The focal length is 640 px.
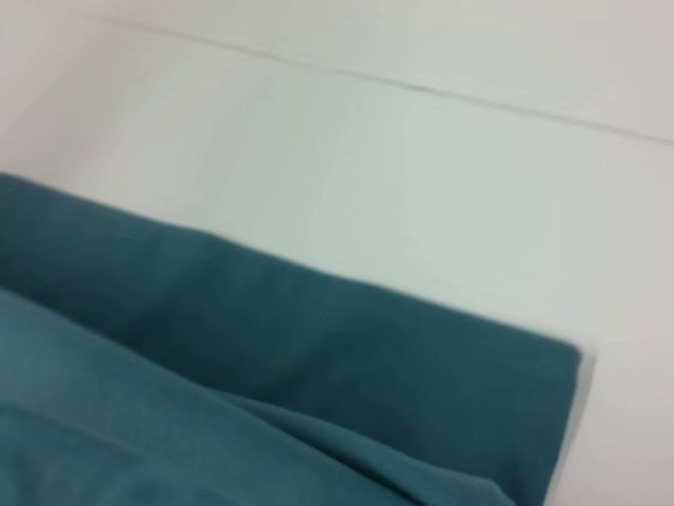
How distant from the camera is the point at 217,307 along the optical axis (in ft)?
1.132

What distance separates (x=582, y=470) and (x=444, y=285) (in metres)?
0.107

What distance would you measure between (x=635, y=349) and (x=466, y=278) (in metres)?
0.086

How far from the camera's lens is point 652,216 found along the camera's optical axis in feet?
1.108

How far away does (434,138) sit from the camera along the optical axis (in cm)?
38.4

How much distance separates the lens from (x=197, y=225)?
0.376 m

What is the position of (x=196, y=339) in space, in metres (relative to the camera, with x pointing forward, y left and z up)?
(0.336, 0.078, -0.045)

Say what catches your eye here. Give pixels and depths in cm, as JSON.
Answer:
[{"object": "shirt", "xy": [263, 390], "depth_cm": 31.6}]

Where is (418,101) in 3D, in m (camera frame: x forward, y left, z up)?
(0.401, -0.047, 0.096)

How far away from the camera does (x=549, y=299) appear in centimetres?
32.1

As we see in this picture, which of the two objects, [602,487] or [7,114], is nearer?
[602,487]

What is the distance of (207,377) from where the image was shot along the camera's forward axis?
324 millimetres

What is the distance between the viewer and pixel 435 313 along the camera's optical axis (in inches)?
12.77

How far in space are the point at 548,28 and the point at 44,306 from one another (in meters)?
0.352

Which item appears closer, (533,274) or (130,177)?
(533,274)

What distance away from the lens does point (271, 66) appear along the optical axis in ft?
1.432

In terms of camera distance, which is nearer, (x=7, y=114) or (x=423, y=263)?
(x=423, y=263)

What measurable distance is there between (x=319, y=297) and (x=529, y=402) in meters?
0.116
